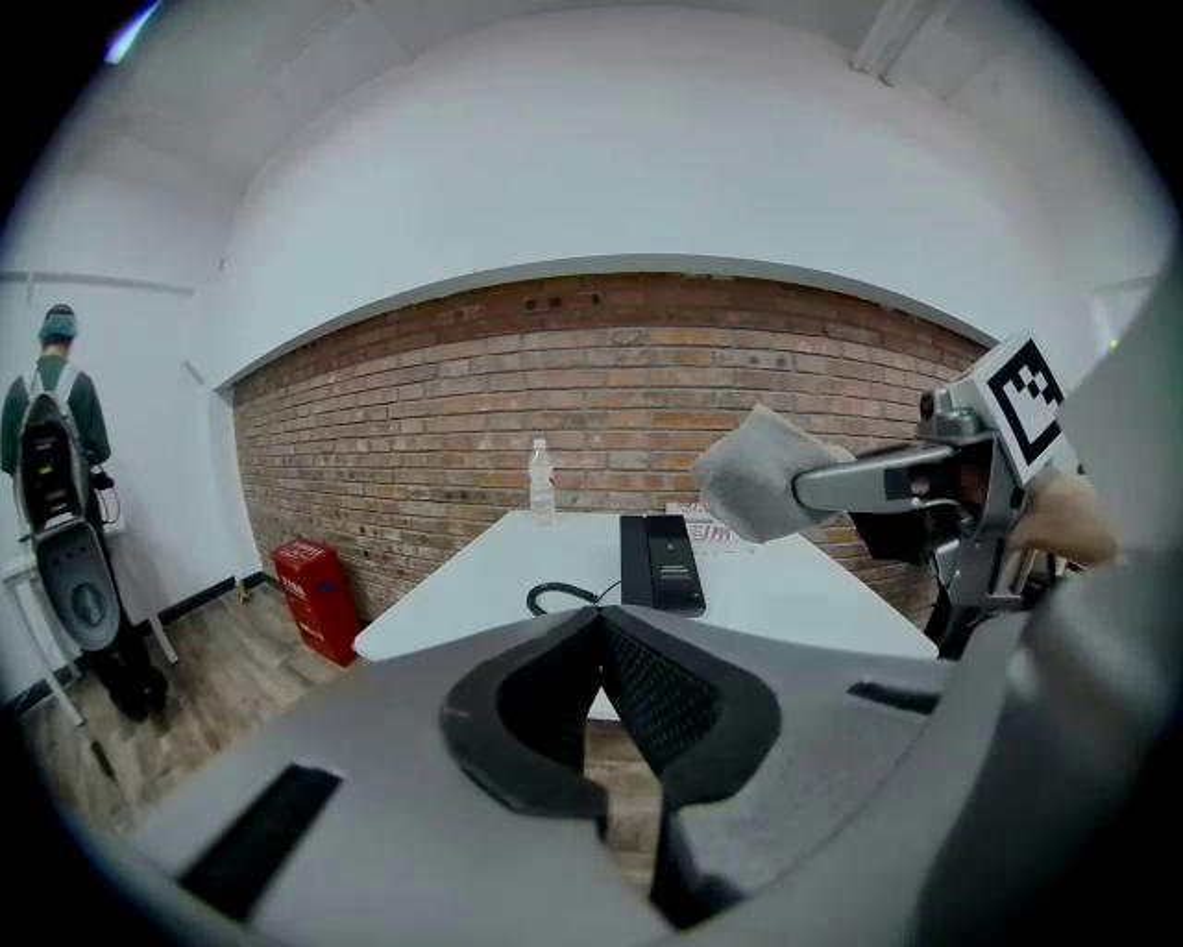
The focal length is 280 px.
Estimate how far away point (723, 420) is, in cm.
74.5
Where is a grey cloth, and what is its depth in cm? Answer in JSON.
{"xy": [745, 472], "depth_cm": 18.6}
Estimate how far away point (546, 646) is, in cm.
7.8
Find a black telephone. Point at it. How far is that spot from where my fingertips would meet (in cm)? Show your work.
Where the fingertips would meet: at (614, 600), depth ≈ 11.0 cm
Black telephone: at (658, 574), depth ≈ 40.2 cm
Ahead = object depth - fingertip depth = 40.2 - 11.0 = 29.2 cm
Right of the fingertips ≈ 8.8 cm
Down from the fingertips ≈ 10.1 cm
Straight-line distance = sqrt(ahead^2 + right^2 + down^2) = sqrt(29.2^2 + 8.8^2 + 10.1^2) = 32.1 cm
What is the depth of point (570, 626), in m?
0.096
